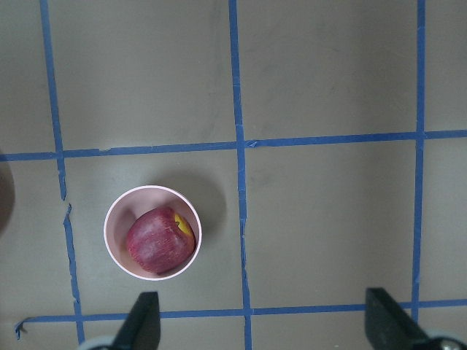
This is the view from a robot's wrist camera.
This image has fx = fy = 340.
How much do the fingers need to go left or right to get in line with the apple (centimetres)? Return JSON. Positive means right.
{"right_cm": -10.1}

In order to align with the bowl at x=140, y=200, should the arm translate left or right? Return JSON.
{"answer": "left"}

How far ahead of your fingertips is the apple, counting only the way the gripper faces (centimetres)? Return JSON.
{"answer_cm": 23.5}

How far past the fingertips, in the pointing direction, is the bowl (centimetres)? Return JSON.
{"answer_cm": 29.0}

